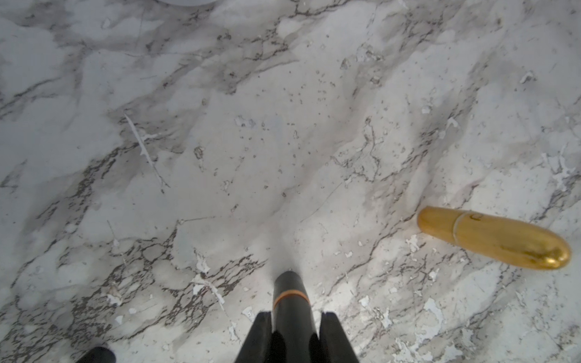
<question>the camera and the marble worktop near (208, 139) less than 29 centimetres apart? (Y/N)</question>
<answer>Y</answer>
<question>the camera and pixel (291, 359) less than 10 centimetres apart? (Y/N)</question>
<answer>Y</answer>
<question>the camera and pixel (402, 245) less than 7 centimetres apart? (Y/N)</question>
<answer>N</answer>
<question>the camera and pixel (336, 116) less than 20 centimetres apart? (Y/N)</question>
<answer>Y</answer>
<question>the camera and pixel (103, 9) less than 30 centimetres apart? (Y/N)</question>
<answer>Y</answer>
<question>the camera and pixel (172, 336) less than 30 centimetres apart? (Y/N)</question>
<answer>Y</answer>
